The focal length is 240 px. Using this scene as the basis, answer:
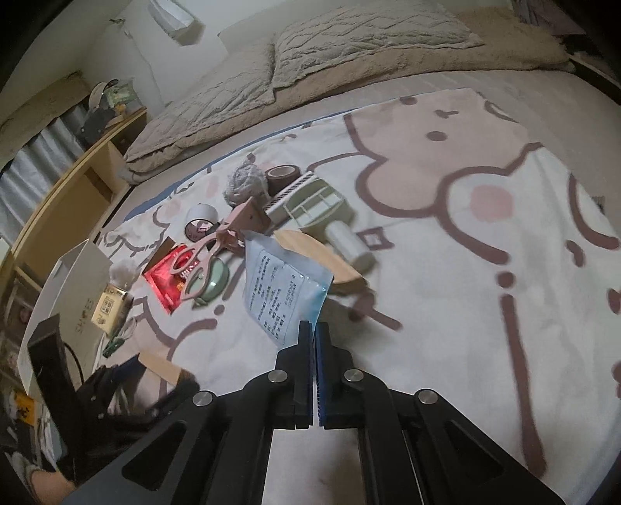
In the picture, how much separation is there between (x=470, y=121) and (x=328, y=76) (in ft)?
1.553

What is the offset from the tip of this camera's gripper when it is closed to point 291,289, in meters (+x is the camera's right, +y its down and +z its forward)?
(-0.012, -0.025, -0.006)

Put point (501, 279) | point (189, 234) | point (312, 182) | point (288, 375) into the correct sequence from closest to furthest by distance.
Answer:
point (288, 375), point (501, 279), point (312, 182), point (189, 234)

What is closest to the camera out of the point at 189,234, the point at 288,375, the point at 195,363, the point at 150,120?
the point at 288,375

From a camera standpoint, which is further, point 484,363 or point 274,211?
point 274,211

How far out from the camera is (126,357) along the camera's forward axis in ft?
0.695

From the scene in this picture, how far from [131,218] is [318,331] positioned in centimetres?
57.9

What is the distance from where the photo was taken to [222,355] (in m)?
0.165

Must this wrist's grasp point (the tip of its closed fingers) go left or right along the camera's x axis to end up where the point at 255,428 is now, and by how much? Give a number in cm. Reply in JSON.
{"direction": "left", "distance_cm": 1.7}

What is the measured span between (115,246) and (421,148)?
65.3 cm

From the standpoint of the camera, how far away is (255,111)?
0.569 metres

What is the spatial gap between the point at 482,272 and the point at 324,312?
0.354ft

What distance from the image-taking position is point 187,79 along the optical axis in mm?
746

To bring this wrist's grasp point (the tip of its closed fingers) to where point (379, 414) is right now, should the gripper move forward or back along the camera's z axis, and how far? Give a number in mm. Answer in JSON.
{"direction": "back", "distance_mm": 70}

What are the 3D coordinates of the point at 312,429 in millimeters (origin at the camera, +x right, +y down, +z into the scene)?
(0, 90, 112)

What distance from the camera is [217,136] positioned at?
0.626 meters

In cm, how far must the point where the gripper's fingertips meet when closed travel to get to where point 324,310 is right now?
3.1

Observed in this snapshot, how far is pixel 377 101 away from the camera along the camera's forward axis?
1.246ft

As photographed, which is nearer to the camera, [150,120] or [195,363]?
[195,363]

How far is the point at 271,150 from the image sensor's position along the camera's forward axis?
31.2 cm

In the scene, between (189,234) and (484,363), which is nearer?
(484,363)

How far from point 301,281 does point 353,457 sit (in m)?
0.098

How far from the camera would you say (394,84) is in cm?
43.0

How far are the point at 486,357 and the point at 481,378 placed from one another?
0.038ft

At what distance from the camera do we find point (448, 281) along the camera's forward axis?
132 millimetres

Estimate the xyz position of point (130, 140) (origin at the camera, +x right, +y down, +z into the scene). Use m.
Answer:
(-1.060, -0.739, 0.941)

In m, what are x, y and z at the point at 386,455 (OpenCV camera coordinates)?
(0.018, 0.046, 0.044)
